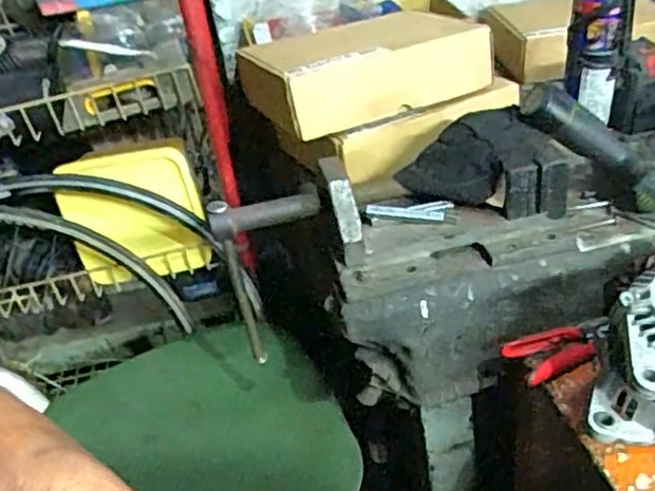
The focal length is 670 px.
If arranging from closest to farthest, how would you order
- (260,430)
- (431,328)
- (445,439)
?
(431,328) → (445,439) → (260,430)

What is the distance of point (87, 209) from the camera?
1.085 m

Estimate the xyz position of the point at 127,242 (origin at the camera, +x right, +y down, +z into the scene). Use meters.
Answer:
(-0.312, -0.002, 1.111)

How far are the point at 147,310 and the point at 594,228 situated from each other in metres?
0.954

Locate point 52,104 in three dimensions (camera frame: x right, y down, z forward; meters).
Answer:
(-0.366, -0.187, 0.975)

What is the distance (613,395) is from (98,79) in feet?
2.548

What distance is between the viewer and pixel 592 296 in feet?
2.310

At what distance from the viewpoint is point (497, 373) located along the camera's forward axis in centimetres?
73.8

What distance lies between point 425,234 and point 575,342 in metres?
0.198

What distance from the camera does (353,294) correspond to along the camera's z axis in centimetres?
69.1

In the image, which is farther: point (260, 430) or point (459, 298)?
point (260, 430)

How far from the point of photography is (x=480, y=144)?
72.3 centimetres

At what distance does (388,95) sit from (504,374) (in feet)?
1.294

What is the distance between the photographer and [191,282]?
1.382 metres

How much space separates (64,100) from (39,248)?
281mm

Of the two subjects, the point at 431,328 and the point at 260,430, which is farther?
the point at 260,430

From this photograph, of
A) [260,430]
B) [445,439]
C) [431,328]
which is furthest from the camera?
[260,430]

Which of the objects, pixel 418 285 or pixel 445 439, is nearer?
pixel 418 285

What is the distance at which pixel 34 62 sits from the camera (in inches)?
39.79

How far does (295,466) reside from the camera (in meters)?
0.860

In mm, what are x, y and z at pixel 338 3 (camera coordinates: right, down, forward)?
(22, -374, 1086)

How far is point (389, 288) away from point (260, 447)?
341 millimetres

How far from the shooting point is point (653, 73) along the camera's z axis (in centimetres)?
87.6
